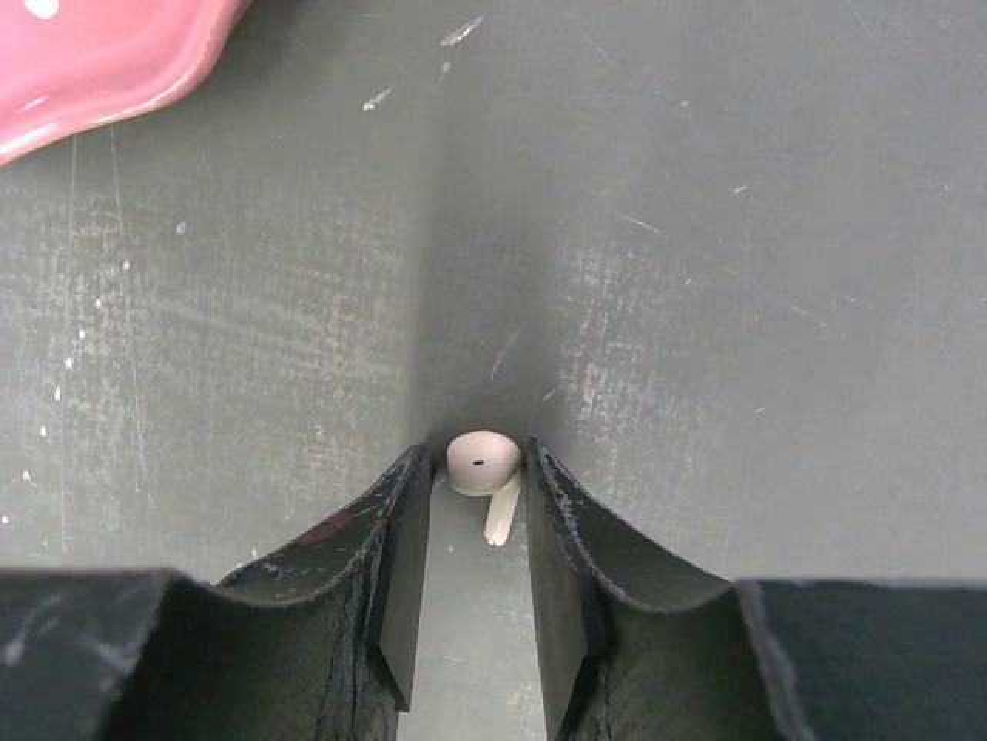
- Is the gap between the fingertips and the pink dotted plate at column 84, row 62 smaller than 20 cm?
(A) Yes
(B) No
- A
- Let me know the depth of the white stemmed earbud.
(A) 14.3 cm
(B) 6.8 cm
- A
- For alignment with the white stemmed earbud, what lateral step should the arm take?
- Right 0.2 cm.
